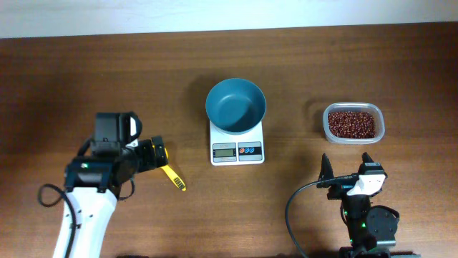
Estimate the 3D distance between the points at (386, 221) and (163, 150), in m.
0.457
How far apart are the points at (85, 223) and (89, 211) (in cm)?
1.7
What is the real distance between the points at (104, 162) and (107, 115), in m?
0.090
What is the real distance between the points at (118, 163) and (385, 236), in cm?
48.0
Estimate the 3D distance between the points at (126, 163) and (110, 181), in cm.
5.3
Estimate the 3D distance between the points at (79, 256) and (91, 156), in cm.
15.2
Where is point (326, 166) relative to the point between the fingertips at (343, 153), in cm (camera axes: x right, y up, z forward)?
-5.3, -2.5, -4.3
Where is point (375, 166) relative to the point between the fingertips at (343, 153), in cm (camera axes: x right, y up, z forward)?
5.6, -2.6, -4.0
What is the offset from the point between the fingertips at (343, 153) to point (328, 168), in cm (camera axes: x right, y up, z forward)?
-5.2, -3.0, -4.8
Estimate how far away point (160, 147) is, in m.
0.698
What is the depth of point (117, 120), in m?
0.566
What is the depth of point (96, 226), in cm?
46.7
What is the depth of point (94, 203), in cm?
46.8
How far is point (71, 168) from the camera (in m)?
0.498
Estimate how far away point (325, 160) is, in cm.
74.3
